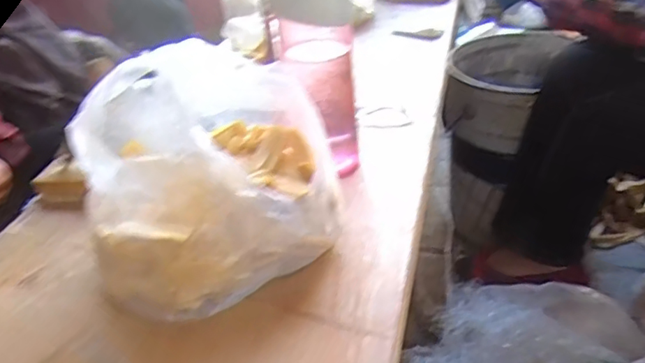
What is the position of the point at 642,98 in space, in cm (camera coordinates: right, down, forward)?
(42.1, -11.0, 72.8)

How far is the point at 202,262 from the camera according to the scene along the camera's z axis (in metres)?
0.389

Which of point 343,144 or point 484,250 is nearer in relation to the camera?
point 343,144

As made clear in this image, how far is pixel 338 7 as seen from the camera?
0.480m

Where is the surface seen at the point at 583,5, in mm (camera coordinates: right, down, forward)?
(370, -249, 783)

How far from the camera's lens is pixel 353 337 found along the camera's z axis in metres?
0.375

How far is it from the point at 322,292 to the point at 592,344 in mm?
555

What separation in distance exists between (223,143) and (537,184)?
0.721 m

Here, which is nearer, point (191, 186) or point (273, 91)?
point (191, 186)

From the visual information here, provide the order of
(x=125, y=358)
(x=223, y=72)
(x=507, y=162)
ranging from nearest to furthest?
(x=125, y=358), (x=223, y=72), (x=507, y=162)

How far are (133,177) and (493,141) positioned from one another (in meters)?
0.771

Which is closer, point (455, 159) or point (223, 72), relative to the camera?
point (223, 72)

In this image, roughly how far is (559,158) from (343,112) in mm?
525

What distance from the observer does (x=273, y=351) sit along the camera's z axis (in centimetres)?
37.1

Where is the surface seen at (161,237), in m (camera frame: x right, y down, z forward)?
(-0.112, 0.039, 0.385)

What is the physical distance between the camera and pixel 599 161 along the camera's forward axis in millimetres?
876

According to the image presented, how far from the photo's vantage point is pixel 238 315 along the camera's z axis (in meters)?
0.406

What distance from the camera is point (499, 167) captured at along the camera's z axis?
1030mm

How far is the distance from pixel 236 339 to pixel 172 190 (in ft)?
0.368

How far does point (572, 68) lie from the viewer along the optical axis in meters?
0.763

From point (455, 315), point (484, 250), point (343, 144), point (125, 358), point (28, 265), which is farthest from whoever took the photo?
point (484, 250)

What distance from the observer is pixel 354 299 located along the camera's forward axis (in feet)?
1.334

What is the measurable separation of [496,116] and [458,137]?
10.1 cm
